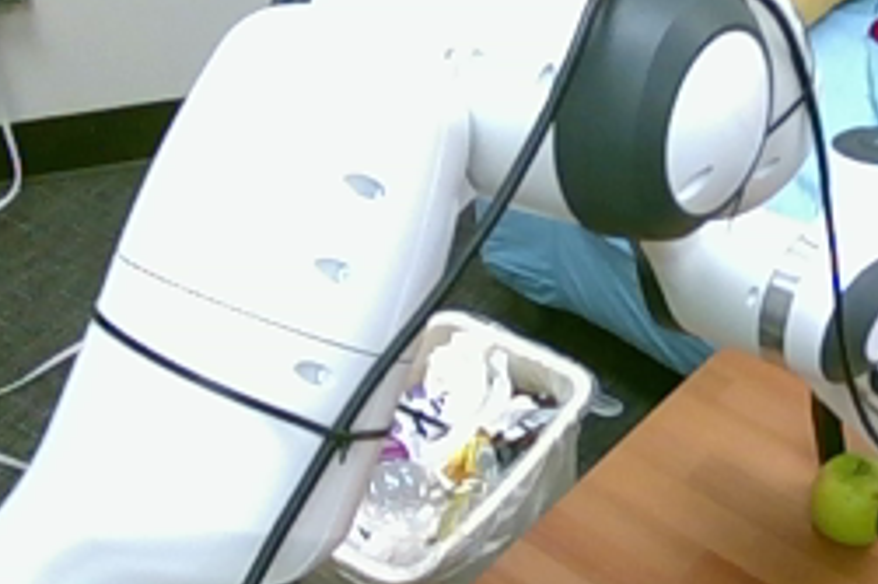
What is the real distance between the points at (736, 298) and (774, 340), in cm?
3.7
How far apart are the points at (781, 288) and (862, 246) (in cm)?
5.7
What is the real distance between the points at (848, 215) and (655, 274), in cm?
12.9
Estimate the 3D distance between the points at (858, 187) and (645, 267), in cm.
14.7
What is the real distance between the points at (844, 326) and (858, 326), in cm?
0.9
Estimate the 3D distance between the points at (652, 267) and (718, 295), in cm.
4.7
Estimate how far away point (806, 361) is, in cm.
89.3
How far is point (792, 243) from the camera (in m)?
0.889
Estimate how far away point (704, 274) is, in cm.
90.3
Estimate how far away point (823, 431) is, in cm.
114.6
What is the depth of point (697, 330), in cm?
92.9
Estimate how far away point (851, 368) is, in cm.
88.6
